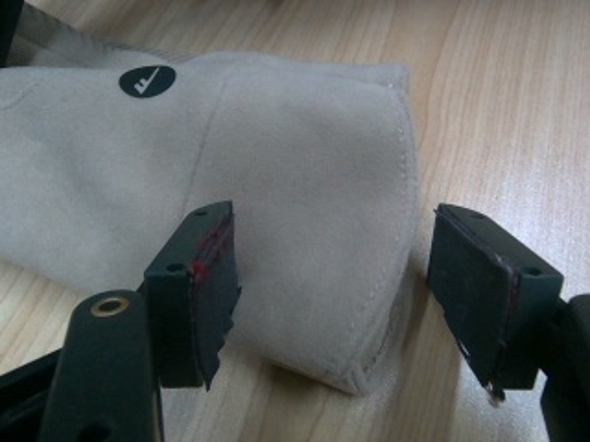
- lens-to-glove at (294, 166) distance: 11.0 cm
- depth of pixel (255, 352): 9.2 cm
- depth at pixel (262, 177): 11.0 cm
